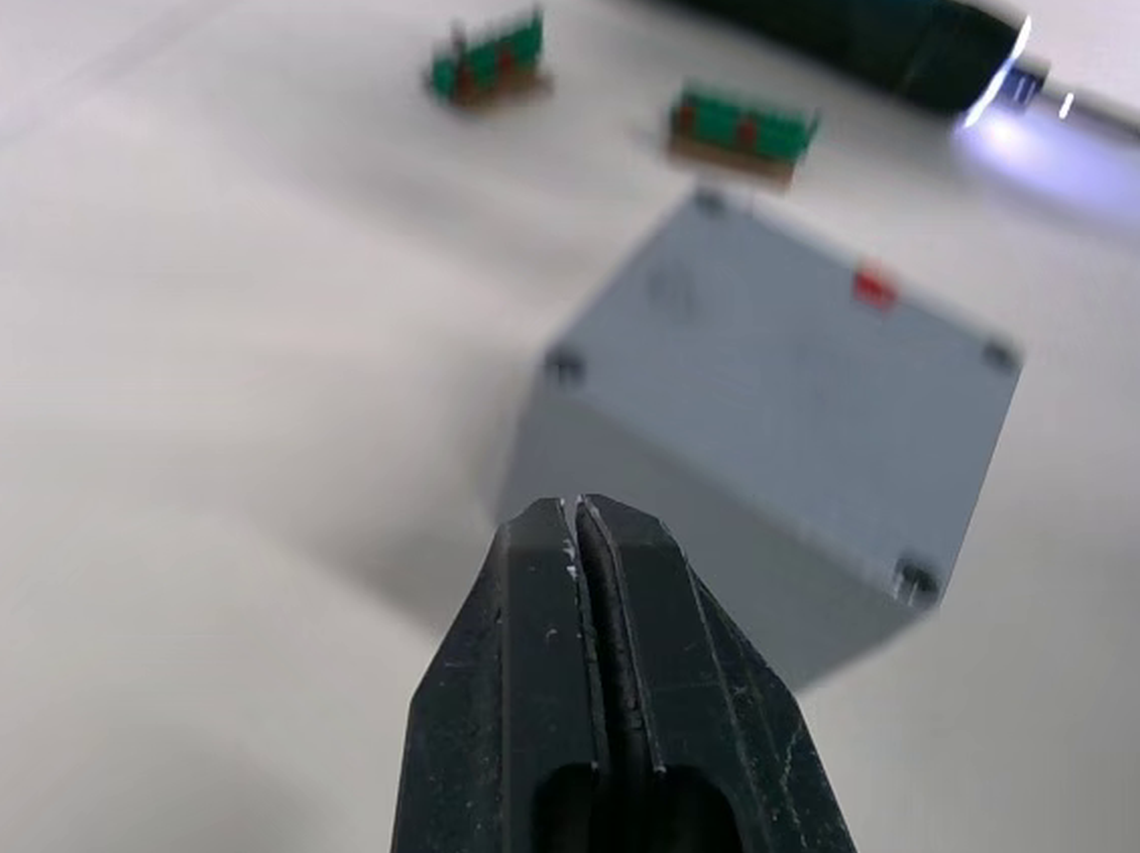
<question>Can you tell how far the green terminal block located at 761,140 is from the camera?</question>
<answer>approx. 25.2 centimeters</answer>
